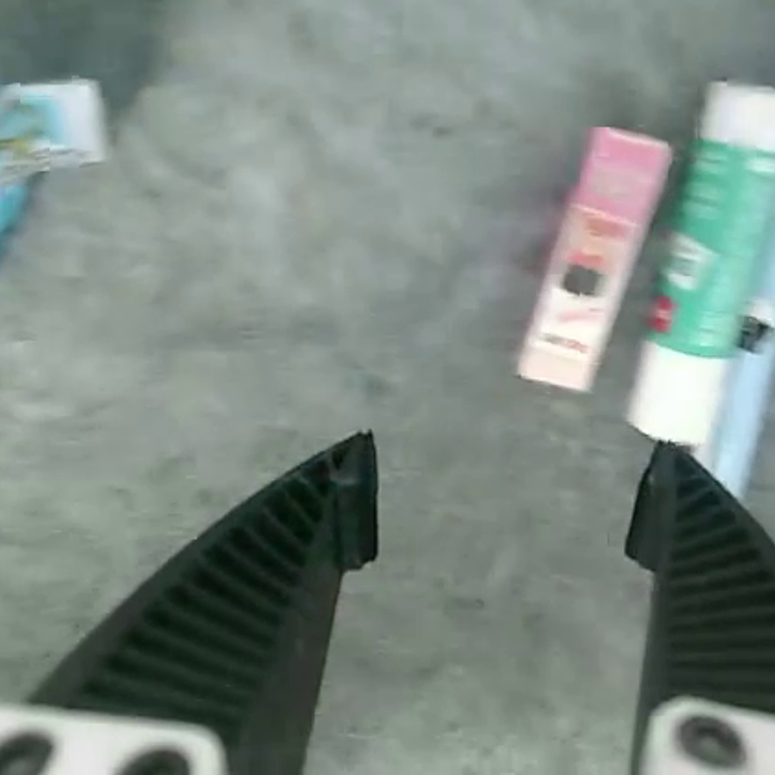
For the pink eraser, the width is 0.7 inches.
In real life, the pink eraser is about 2.3 inches long.
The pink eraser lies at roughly 7.4 inches from the camera.
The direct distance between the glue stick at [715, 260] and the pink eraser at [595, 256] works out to 1.1 inches.
